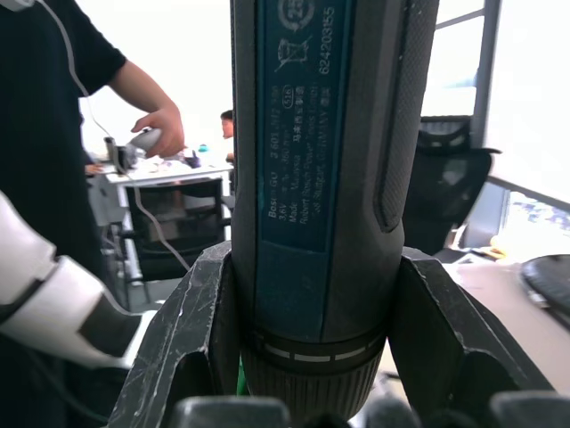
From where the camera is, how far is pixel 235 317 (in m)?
0.077

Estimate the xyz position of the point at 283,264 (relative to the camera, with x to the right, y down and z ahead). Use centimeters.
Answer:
(-0.1, 1.1, 6.9)

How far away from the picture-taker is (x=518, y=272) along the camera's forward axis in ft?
2.269

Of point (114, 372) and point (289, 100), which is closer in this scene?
point (289, 100)

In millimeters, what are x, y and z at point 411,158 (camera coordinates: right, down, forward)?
(23, -9, 64)

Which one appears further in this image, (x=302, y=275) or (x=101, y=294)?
(x=101, y=294)

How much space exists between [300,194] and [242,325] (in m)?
0.035

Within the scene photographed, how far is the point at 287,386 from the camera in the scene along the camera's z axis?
0.263 ft

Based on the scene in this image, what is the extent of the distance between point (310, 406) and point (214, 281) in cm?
3.9

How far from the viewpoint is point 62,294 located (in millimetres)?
288

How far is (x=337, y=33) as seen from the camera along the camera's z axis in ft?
0.180

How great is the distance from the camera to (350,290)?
0.070 meters

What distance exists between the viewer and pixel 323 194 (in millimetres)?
62

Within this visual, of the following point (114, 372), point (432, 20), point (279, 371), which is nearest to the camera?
point (432, 20)

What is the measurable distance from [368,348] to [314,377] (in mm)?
14

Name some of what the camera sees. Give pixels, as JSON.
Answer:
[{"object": "person", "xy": [53, 134]}]

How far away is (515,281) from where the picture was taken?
65.7 cm
